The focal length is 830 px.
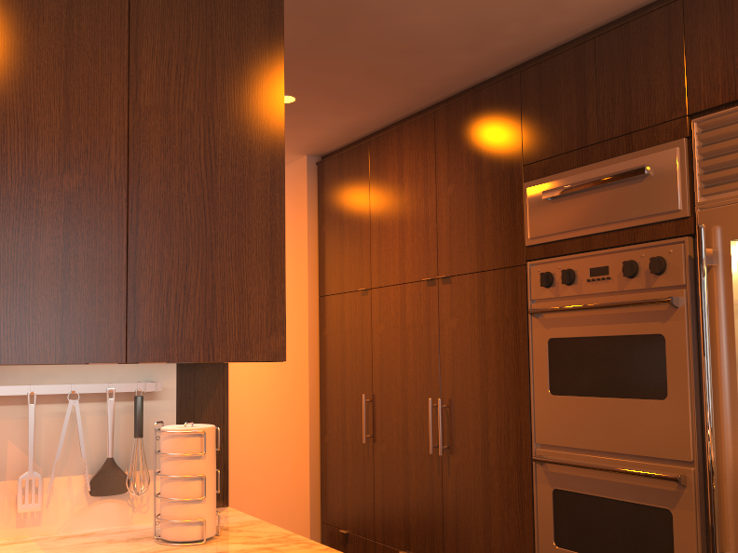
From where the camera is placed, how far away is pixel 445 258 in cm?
379

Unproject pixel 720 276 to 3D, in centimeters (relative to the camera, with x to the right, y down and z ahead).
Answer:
(107, 0, 255)

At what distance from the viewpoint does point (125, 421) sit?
7.63ft

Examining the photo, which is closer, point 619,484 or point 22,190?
point 22,190

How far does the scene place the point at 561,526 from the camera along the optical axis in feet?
10.1

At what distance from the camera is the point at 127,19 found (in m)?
2.13

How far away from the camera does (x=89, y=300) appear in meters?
2.01

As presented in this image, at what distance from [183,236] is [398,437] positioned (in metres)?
2.21

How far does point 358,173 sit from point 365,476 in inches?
63.7

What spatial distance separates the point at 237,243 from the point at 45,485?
84 cm

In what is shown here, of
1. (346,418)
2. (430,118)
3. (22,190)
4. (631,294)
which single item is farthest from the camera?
(346,418)

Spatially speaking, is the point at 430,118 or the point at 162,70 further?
the point at 430,118

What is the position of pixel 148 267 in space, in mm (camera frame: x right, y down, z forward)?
(-564, -23, 2097)

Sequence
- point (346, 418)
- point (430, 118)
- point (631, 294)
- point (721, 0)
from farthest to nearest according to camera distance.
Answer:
point (346, 418), point (430, 118), point (631, 294), point (721, 0)

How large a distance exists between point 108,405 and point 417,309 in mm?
1964

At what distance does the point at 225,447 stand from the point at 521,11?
1.81 meters

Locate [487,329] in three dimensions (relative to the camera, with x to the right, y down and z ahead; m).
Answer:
(0.50, 0.22, 3.52)

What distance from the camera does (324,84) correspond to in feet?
12.0

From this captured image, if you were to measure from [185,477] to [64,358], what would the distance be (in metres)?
0.42

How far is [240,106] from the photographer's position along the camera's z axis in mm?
2274

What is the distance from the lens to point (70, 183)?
6.61 ft

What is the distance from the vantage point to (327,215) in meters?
4.79

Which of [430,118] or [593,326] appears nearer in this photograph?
[593,326]
